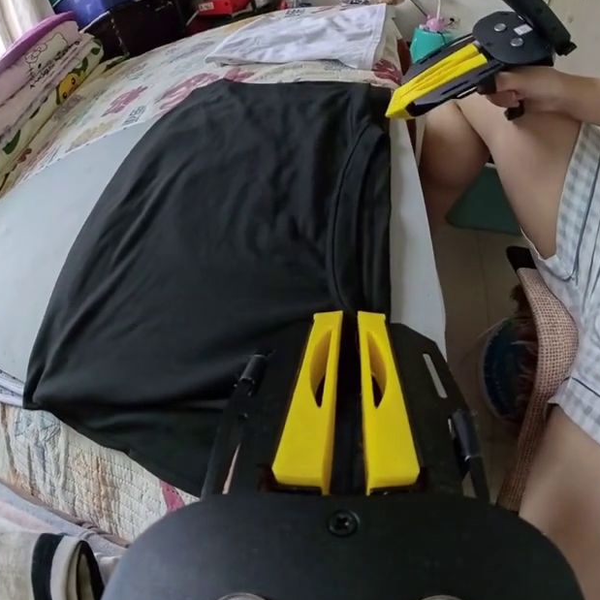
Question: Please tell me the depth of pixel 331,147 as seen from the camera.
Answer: 0.298 metres.

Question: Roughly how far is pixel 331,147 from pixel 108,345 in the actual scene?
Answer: 0.329 metres.

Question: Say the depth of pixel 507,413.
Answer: 0.476 metres.

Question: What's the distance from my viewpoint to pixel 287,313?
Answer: 0.228 metres.

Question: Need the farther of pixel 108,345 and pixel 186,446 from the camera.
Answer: Pixel 108,345.

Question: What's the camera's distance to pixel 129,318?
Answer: 0.251 metres.

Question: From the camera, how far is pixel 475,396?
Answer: 0.631 metres.

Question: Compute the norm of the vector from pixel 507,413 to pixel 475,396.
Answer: 0.155 metres.

